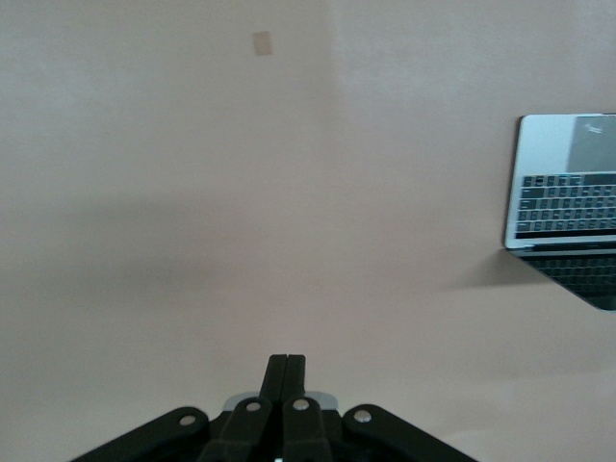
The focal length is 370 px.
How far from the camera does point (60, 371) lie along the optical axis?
62.5 centimetres

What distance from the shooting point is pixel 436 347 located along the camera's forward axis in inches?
26.01

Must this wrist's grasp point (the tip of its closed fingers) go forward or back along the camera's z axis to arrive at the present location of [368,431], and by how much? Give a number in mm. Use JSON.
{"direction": "back", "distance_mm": 62}

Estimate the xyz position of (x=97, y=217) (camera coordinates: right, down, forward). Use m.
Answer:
(-0.320, -0.027, 0.555)

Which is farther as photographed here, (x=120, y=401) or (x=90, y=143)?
(x=120, y=401)

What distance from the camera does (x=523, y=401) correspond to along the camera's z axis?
708 millimetres

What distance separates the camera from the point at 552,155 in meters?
0.57

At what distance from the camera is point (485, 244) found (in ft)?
2.00

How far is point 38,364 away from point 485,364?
77.9 cm

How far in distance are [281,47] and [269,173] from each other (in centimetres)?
17.3

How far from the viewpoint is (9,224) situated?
1.803ft

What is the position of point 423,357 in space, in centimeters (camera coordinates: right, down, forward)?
(20.2, 21.9, 66.4)

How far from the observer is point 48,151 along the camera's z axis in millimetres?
525

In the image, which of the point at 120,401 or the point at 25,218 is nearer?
the point at 25,218

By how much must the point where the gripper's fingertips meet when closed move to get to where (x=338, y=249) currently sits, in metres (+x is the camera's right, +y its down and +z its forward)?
(0.054, -0.039, 0.431)

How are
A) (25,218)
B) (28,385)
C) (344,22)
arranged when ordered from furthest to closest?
1. (28,385)
2. (25,218)
3. (344,22)

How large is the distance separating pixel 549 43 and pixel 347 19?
29.2 cm

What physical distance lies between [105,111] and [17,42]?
12.8 centimetres

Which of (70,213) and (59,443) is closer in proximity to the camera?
(70,213)

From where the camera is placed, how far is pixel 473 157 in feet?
1.86

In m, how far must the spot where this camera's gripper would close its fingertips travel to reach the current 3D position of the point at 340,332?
0.49

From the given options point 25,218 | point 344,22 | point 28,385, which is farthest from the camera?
point 28,385

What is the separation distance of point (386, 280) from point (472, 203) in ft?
0.60

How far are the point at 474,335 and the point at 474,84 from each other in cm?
41.9

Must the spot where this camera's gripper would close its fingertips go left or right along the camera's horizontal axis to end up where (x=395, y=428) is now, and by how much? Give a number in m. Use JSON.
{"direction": "right", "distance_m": 0.034}

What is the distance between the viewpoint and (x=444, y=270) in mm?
619

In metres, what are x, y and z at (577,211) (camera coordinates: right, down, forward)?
(0.431, -0.039, 0.599)
